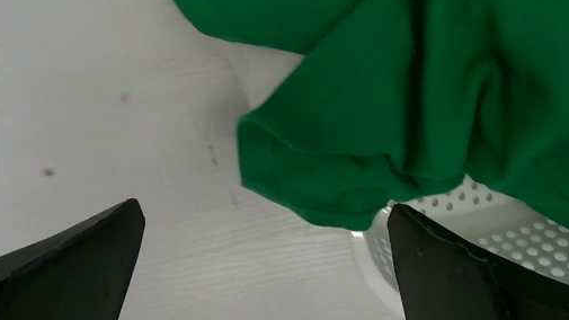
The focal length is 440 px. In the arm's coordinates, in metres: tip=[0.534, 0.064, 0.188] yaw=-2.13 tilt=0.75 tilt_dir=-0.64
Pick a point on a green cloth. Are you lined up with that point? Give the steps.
Green cloth: at (464, 19)
Spot straight below the gripper: (259, 172)
Gap right in the picture ≈ 0.098 m
Gap up in the picture ≈ 0.077 m
Picture right, in the arm's axes = (cos(yaw), sin(yaw)) = (cos(-2.13), sin(-2.13)) = (-0.531, -0.848)
Picture up, in the arm's axes = (-sin(yaw), cos(yaw)) = (0.848, -0.531)
Move = gap right × picture right + gap up × picture up = 0.098 × (-0.531, -0.848) + 0.077 × (0.848, -0.531) = (0.013, -0.124) m
Target = tip + move = (0.534, 0.064) + (0.013, -0.124) = (0.547, -0.060) m
Distance to move = √(0.013² + (-0.124)²) = 0.125 m
Lined up (within 0.02 m)? 0.125 ≥ 0.02, so no
